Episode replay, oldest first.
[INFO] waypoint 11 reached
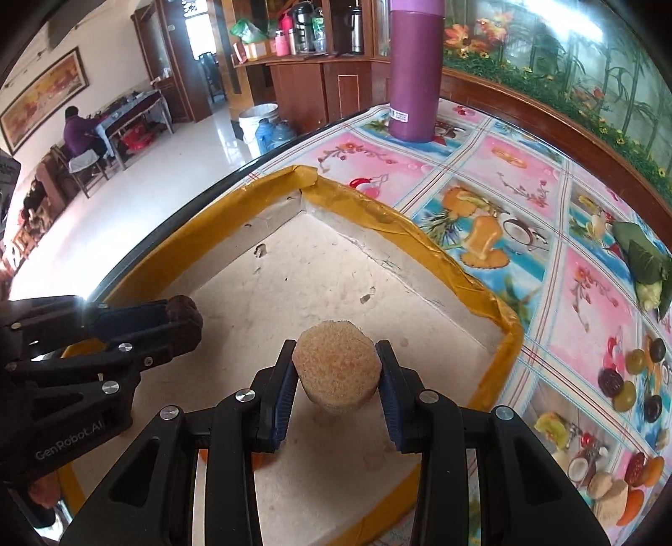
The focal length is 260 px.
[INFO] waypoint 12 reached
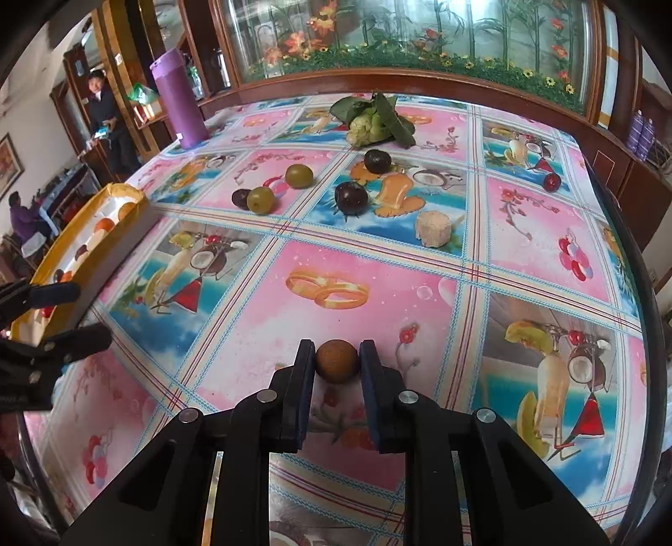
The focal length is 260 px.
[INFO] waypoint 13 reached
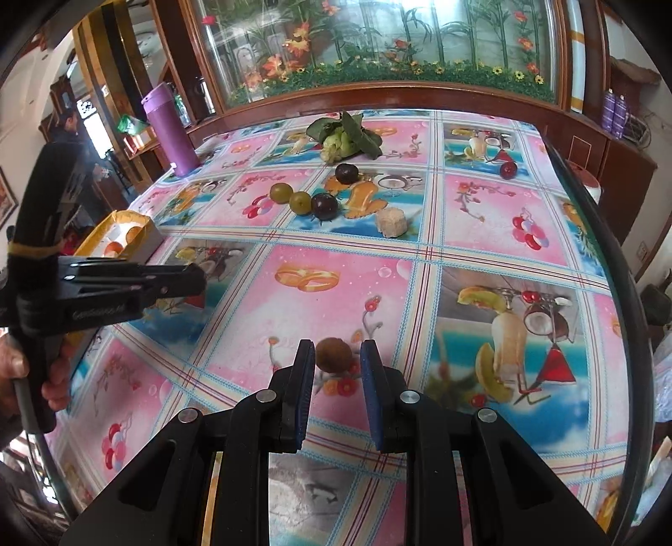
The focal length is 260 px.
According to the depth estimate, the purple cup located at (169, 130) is 15.2 inches from the camera.
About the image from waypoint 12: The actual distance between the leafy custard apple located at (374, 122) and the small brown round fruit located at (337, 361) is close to 10.2 inches.
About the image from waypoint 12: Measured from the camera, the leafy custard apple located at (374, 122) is 9.8 inches away.
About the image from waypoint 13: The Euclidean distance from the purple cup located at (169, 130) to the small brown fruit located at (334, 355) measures 21.4 inches.
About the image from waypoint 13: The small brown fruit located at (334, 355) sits 5.6 inches from the camera.
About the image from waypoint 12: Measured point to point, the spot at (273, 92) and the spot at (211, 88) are 19.0 inches apart.
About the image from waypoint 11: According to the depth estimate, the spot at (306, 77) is 40.3 inches from the camera.
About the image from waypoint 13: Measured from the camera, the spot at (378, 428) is 2.7 inches away.
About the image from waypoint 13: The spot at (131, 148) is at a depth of 53.4 inches.
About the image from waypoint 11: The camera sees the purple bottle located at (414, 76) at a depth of 8.4 inches.
